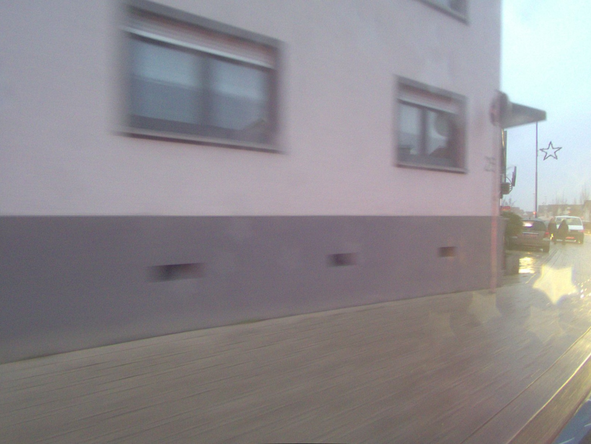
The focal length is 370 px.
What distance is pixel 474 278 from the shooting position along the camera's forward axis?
7015 mm

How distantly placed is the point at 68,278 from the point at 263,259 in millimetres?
2083

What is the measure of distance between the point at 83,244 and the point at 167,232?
791 millimetres

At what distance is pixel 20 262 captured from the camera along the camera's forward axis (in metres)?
3.42

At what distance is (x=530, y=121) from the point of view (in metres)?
8.70

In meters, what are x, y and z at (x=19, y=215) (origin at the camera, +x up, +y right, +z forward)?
(0.05, -2.55, 3.45)

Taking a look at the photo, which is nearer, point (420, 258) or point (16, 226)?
point (16, 226)

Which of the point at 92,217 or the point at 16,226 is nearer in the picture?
the point at 16,226

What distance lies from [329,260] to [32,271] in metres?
3.39

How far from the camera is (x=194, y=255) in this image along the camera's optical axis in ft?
13.9

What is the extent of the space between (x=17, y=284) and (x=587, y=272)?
1301 centimetres

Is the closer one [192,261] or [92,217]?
[92,217]

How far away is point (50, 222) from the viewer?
354cm

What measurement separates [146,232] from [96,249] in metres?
0.49

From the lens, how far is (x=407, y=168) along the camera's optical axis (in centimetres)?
609

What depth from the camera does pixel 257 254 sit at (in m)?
4.63

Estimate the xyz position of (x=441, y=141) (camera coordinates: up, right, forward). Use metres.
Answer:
(1.58, 2.98, 7.36)

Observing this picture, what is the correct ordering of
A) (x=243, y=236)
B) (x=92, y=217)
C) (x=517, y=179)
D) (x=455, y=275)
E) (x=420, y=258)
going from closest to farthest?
(x=92, y=217) < (x=243, y=236) < (x=420, y=258) < (x=455, y=275) < (x=517, y=179)

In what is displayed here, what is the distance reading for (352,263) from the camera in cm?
548

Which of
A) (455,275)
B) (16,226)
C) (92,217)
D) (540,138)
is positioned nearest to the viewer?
(16,226)

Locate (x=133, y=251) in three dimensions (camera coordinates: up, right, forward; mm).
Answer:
(-299, -1696, 3904)

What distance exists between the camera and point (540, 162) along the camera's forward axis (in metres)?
25.0

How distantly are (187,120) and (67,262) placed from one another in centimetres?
195
